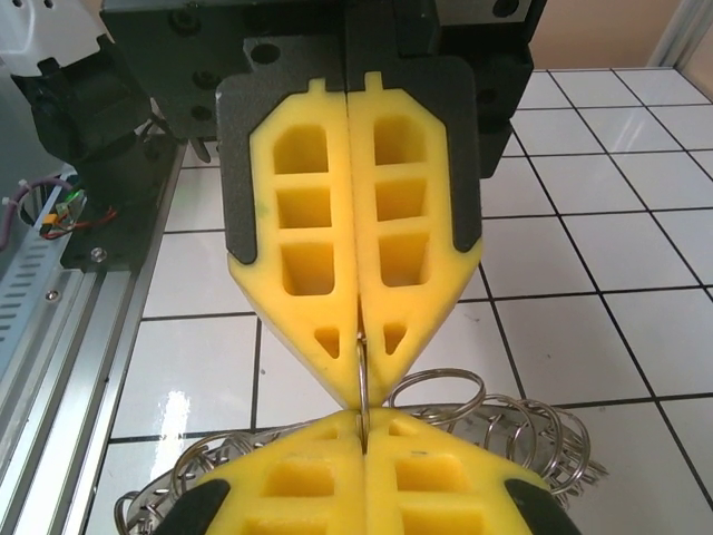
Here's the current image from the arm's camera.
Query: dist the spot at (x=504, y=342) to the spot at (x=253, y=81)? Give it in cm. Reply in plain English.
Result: ~32.0 cm
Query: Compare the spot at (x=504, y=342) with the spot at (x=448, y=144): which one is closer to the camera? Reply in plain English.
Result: the spot at (x=448, y=144)
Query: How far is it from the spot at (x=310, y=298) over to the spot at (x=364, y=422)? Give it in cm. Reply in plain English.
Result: Around 2.5 cm, point to point.
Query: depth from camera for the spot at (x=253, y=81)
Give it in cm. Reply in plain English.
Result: Looks like 8.8 cm.
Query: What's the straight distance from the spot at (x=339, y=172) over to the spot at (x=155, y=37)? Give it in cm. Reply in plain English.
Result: 5.2 cm
